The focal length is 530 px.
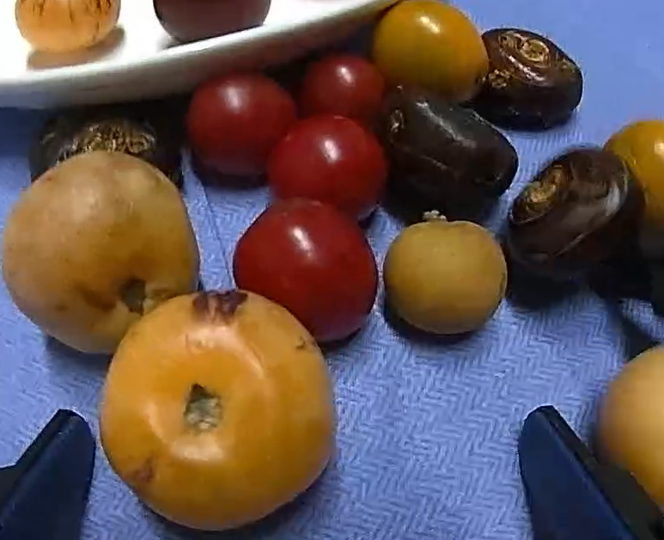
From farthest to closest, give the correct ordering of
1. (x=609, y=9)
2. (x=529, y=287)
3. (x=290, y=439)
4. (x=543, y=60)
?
(x=609, y=9), (x=543, y=60), (x=529, y=287), (x=290, y=439)

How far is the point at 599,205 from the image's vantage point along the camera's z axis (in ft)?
0.36

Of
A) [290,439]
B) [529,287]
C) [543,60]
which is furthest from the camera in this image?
[543,60]

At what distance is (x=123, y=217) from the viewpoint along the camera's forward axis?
0.10 meters

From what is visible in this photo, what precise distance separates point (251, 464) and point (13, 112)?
0.17 m

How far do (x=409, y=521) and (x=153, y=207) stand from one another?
0.279 feet

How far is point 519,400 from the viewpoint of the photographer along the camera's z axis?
11.9cm

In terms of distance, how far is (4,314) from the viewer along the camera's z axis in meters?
0.12

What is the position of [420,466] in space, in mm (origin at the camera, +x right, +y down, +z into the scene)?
(20, 43, 110)

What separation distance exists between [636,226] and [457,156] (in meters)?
0.05

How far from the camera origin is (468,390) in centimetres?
12.1

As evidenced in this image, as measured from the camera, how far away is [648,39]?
0.22 m

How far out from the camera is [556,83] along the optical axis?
15.9 cm

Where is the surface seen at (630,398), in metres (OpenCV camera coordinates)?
(0.064, 0.027, 0.097)

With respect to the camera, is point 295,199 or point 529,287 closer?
point 295,199

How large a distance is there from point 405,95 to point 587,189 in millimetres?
52

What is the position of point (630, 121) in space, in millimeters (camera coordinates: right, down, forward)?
(117, -57, 177)

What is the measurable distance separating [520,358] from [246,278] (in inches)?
2.75

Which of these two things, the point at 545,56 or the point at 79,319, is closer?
the point at 79,319

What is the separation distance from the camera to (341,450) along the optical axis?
111 mm

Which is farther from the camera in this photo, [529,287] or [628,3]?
[628,3]

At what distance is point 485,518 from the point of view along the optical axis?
0.10m
